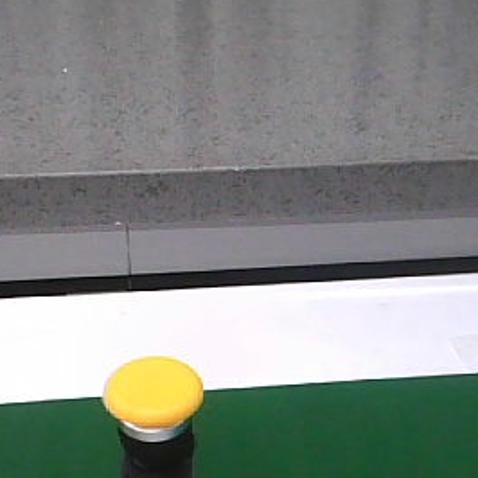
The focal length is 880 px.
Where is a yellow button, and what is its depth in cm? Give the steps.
Position in the image: (155, 390)
Endpoints: (105, 392), (202, 392)
Apparent size = 202 − 105 = 97 px
Actual size ≈ 3.8 cm
Distance = focal length × actual size ÷ apparent size = 880 × 3.8 ÷ 97 = 34.5 cm
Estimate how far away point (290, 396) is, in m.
0.44
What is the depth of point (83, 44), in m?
0.77
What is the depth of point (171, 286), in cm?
64.7
